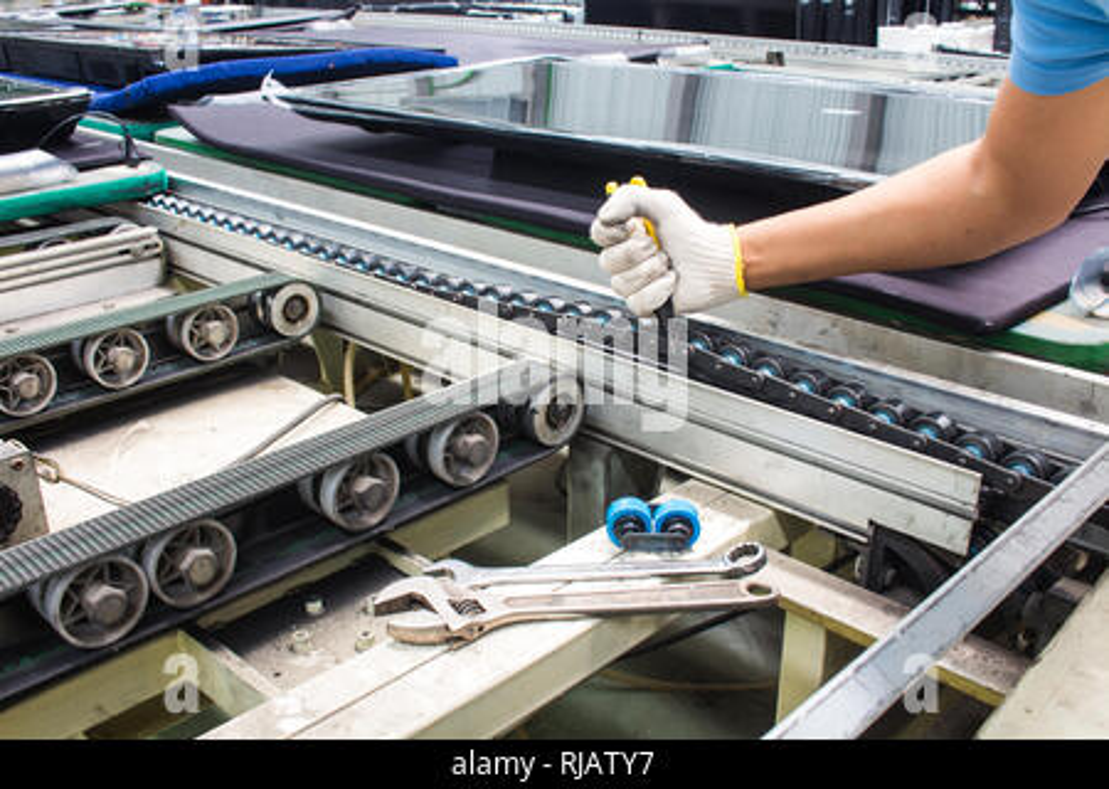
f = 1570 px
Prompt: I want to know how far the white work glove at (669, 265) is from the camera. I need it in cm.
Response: 113.2 centimetres

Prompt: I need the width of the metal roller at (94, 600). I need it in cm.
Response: 6.8 centimetres

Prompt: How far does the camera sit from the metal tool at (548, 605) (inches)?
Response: 37.1 inches

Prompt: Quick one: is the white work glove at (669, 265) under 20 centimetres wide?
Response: yep

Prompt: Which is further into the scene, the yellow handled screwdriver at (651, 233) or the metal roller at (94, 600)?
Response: the yellow handled screwdriver

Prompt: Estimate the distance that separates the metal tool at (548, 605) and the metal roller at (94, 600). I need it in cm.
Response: 27.4 centimetres

